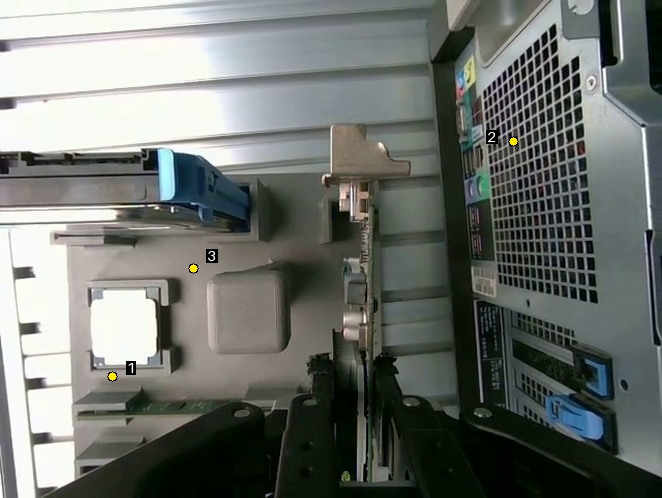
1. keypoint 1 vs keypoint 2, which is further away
Keypoint 1
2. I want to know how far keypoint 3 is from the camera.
285mm
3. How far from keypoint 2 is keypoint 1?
283mm
